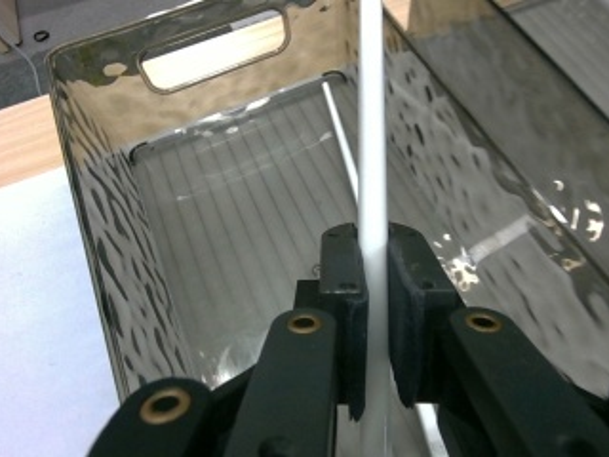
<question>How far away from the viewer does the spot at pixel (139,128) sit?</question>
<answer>258 mm</answer>
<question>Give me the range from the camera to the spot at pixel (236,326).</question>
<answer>206 mm</answer>
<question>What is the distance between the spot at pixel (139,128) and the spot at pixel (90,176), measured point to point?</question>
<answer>84 mm</answer>
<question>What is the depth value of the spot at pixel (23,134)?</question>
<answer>300 mm</answer>
